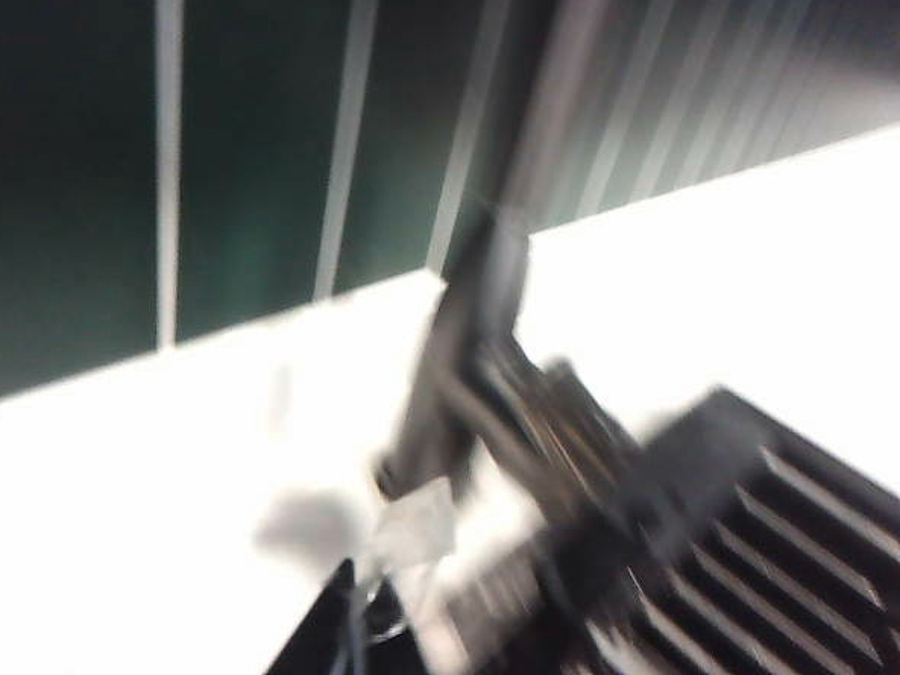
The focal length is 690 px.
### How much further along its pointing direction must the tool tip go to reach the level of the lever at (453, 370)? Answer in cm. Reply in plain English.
The along-axis distance from the fingertips to the lever at (453, 370) works out to 16.0 cm.

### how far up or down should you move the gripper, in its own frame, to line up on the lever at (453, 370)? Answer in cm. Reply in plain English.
The up/down move of the end effector in its own frame that lines it up with the lever at (453, 370) is 7.1 cm down.

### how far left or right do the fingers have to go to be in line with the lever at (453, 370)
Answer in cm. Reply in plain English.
The arm's lateral step to align the jaws with the lever at (453, 370) is 1.8 cm right.

